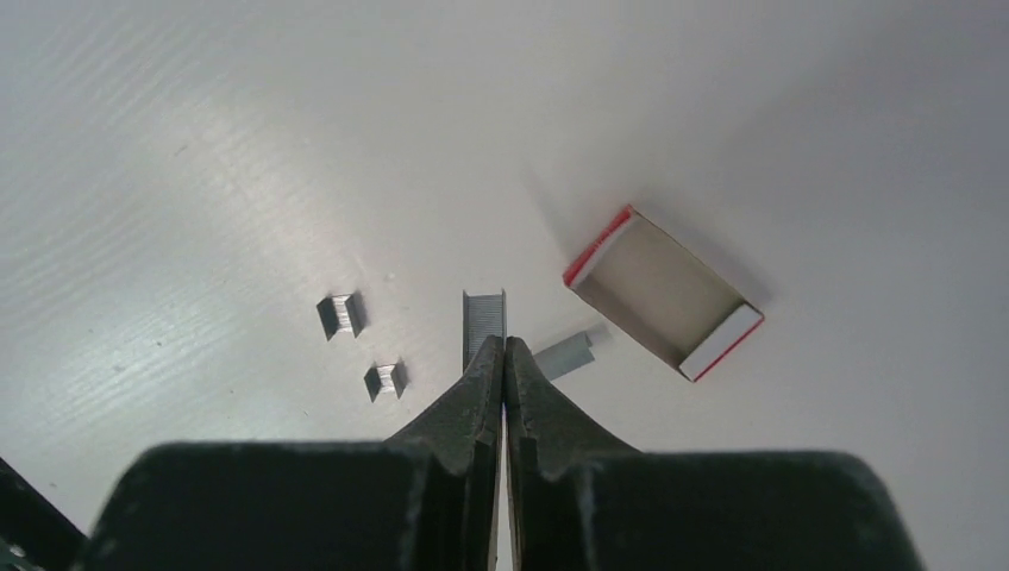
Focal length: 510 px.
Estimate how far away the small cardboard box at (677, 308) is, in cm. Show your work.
True size ≈ 6.9 cm
Endpoints: (594, 241), (729, 351)
Size in the image = √((729 − 594)² + (351 − 241)²) = 174 px
Depth = focal length × true size ÷ size in the image = 510 × 6.9 ÷ 174 = 20.2 cm
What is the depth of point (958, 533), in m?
0.234
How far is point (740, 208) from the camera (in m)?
0.187
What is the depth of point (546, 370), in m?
0.217
